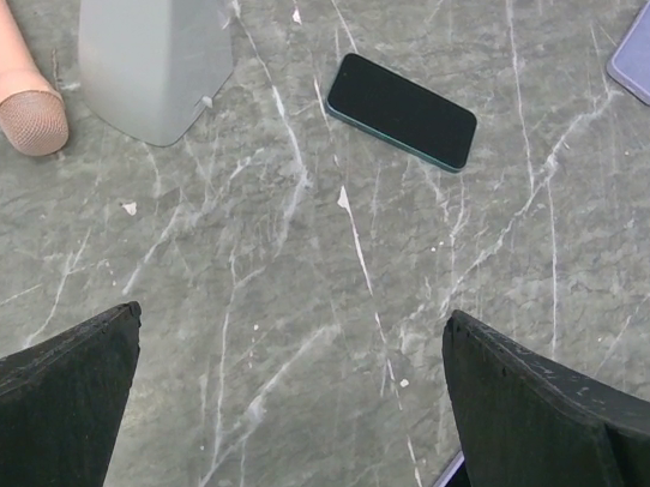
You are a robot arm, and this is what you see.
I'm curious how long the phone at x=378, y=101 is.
14.5 cm, roughly.
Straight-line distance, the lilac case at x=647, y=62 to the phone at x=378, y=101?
Best guess: 36.2 cm.
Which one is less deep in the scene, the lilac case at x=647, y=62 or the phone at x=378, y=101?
Closer: the phone
